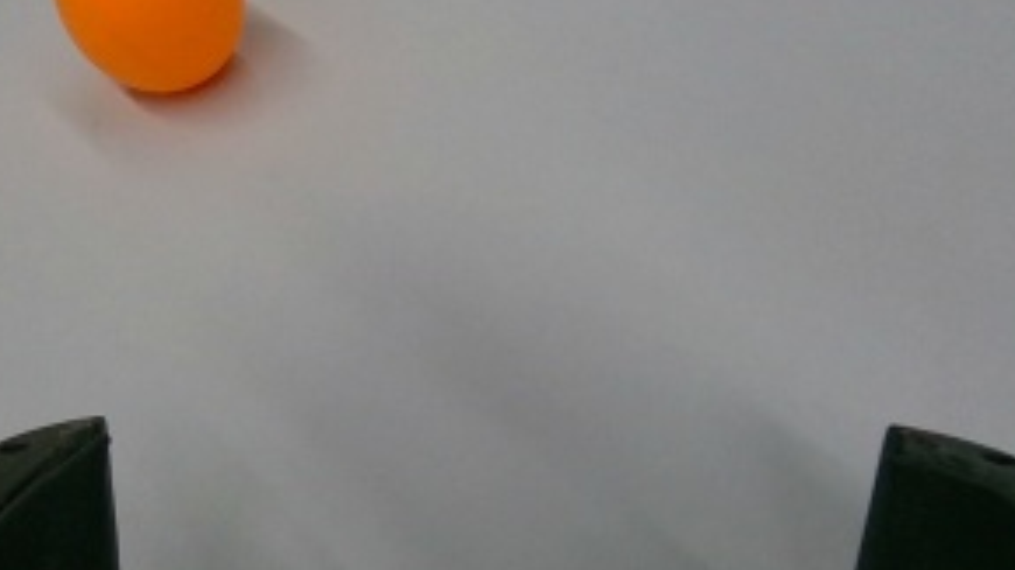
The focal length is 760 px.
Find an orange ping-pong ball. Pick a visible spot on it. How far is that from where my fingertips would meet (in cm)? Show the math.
Where the fingertips would meet: pixel (468, 428), depth ≈ 11.2 cm
Orange ping-pong ball: pixel (155, 15), depth ≈ 15.5 cm
Forward = object depth - fingertip depth = 15.5 - 11.2 = 4.3 cm
Right of the fingertips ≈ -6.0 cm
Down from the fingertips ≈ -8.2 cm
Total distance = √(forward² + right² + down²) = √(4.3² + (-6.0)² + (-8.2)²) = 11.0 cm
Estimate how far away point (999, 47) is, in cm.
17.0
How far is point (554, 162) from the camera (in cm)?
16.0
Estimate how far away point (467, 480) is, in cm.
12.3
